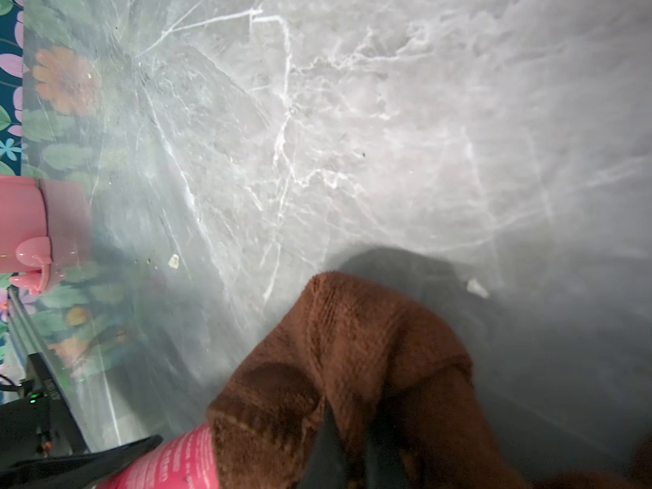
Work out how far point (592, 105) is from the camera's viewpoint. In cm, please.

6.2 cm.

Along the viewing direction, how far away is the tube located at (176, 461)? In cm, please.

13.0 cm.

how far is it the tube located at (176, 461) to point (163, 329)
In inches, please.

3.2 in.

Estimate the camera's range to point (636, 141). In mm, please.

58 mm.

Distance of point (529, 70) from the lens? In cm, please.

6.9 cm.

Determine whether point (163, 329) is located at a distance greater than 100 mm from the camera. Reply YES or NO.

YES.

